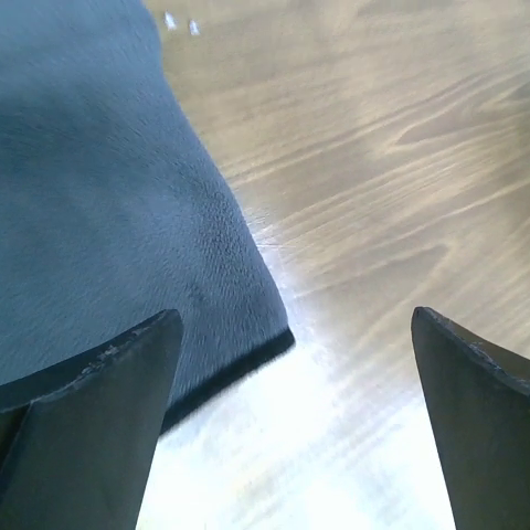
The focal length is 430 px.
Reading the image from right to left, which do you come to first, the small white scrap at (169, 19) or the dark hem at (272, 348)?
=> the dark hem
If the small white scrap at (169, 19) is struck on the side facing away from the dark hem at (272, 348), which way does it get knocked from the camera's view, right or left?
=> right
